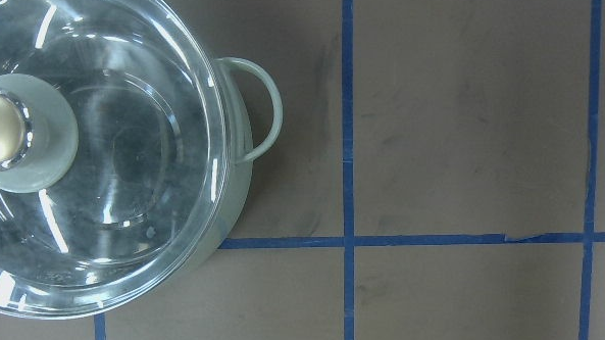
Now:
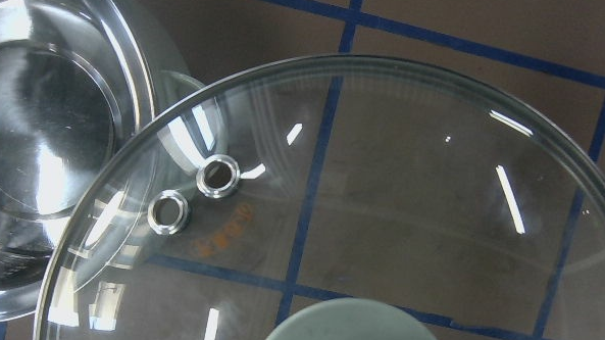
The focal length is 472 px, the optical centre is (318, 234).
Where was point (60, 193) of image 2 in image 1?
hidden
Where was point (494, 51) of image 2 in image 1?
out of view
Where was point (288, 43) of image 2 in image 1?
[296, 22]
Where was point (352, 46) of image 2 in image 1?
[353, 10]
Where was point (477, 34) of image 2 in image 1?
out of view
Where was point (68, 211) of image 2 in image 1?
hidden
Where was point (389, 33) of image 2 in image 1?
out of view
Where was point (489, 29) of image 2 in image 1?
out of view
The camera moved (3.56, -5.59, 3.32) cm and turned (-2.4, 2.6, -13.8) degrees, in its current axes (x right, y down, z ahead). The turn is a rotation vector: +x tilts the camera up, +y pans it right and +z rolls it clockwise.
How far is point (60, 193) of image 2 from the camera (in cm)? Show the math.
In image 1: hidden, so can't triangulate
Depth by eye: about 36.4 cm
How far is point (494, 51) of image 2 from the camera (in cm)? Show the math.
In image 1: out of view, so can't triangulate
Depth by eye: about 40.4 cm
